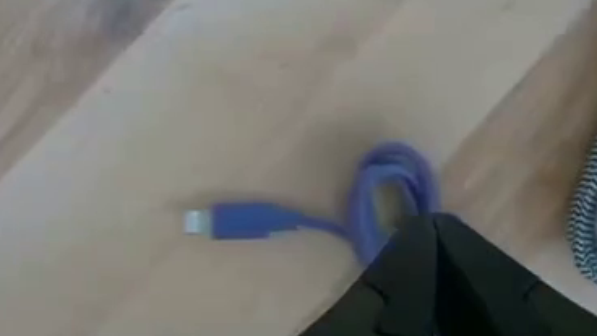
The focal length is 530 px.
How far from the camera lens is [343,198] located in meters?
0.15

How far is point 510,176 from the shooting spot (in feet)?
0.52

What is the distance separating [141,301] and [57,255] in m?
0.02

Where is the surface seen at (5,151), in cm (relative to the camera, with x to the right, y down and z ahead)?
(-7.1, -0.4, 14.2)

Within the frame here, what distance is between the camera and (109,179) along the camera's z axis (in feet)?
0.48

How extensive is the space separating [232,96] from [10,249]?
0.07 m

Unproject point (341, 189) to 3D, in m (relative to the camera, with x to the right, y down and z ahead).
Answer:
(0.013, 0.006, 0.153)

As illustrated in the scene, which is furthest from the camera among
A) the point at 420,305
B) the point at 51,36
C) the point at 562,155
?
the point at 562,155

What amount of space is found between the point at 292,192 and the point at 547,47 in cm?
9.0

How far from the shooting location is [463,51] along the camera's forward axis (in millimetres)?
149

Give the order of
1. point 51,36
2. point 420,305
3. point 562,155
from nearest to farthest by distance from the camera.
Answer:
1. point 420,305
2. point 51,36
3. point 562,155

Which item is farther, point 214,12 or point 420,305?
point 214,12

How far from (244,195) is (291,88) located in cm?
3.2

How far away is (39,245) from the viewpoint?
147 mm

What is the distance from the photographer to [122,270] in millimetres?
150

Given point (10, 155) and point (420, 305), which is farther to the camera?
point (10, 155)

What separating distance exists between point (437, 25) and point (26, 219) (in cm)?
12.0

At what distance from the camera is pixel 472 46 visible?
0.15 meters

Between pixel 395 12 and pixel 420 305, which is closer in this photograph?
pixel 420 305

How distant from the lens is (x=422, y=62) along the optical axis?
0.15m

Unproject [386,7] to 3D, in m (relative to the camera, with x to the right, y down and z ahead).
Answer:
(0.025, -0.045, 0.145)

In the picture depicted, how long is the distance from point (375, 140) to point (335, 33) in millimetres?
32

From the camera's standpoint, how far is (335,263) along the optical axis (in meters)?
0.16
